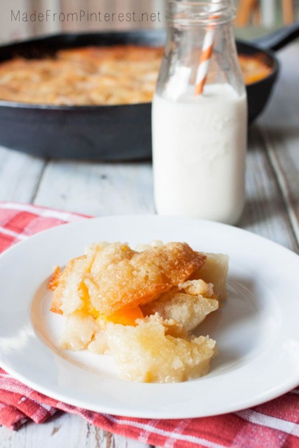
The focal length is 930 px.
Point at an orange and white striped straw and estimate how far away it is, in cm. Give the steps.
Location: (205, 57)
Edge pixels: (197, 94), (216, 2)
Size in the image = √((216 − 197)² + (94 − 2)²) = 94 px
Actual size ≈ 6.5 cm
Depth = focal length × actual size ÷ size in the image = 930 × 6.5 ÷ 94 = 64.3 cm
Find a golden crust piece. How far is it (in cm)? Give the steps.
Location: (121, 277)
Edge pixels: (54, 293), (205, 257)
Size in the image = √((205 − 54)² + (293 − 257)²) = 155 px
Actual size ≈ 8.7 cm
Depth = focal length × actual size ÷ size in the image = 930 × 8.7 ÷ 155 = 52.2 cm
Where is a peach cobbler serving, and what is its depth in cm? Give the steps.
Location: (141, 307)
Edge pixels: (48, 286), (213, 311)
Size in the image = √((213 − 48)² + (311 − 286)²) = 167 px
Actual size ≈ 9.3 cm
Depth = focal length × actual size ÷ size in the image = 930 × 9.3 ÷ 167 = 51.8 cm
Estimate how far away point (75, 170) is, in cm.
82.0
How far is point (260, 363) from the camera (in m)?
0.493
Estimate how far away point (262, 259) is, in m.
0.592
